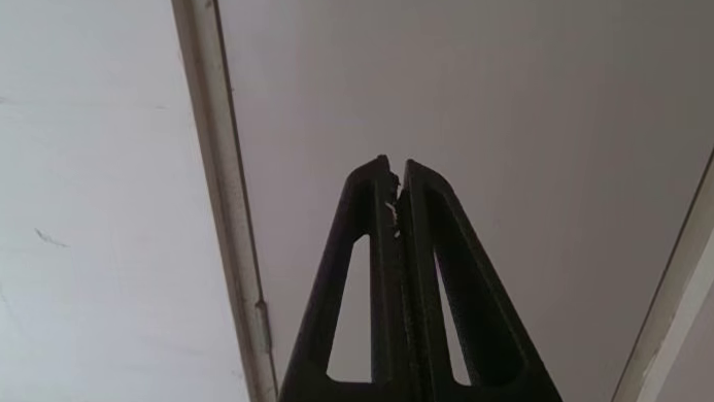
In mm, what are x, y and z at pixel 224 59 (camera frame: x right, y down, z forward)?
(-139, -148, 704)

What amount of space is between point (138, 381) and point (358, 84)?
0.622 metres

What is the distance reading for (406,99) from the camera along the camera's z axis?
707 millimetres

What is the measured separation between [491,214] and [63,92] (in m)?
0.493

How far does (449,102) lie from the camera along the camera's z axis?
0.705m

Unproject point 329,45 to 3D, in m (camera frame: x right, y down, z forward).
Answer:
(-0.029, -0.155, 0.680)

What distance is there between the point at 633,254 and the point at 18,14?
0.719m

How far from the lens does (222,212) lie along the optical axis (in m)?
0.827

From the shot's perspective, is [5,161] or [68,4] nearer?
[68,4]

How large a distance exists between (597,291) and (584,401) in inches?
9.02

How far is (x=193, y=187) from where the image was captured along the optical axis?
77.7 centimetres

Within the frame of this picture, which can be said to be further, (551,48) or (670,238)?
(670,238)

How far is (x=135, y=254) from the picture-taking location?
2.814 feet

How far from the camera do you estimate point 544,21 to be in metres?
0.640

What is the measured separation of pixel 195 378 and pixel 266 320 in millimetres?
166

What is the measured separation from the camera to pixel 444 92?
27.43 inches

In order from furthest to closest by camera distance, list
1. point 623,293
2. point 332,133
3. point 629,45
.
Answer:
1. point 623,293
2. point 332,133
3. point 629,45

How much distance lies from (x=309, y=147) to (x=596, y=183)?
31.7 cm

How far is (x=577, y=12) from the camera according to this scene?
2.069 feet

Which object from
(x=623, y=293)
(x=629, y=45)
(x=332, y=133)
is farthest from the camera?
(x=623, y=293)

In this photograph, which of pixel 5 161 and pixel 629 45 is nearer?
pixel 629 45

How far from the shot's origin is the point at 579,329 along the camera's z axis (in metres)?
0.892

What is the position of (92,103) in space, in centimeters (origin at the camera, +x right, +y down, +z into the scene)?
(-28.5, -10.5, 71.9)
